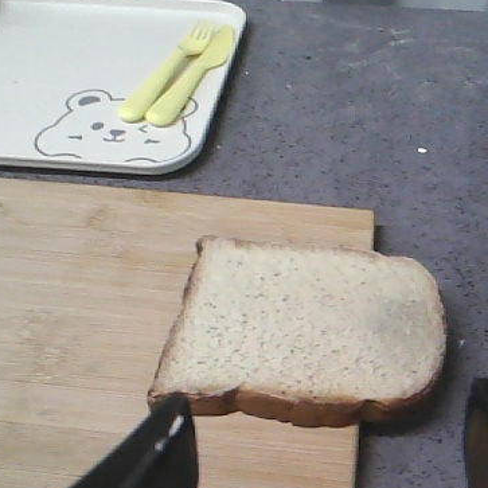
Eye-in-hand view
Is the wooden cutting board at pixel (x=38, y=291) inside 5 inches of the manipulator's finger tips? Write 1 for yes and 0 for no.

0

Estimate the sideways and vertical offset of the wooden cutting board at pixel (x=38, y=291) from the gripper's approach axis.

6.4 inches to the left, 3.0 inches down

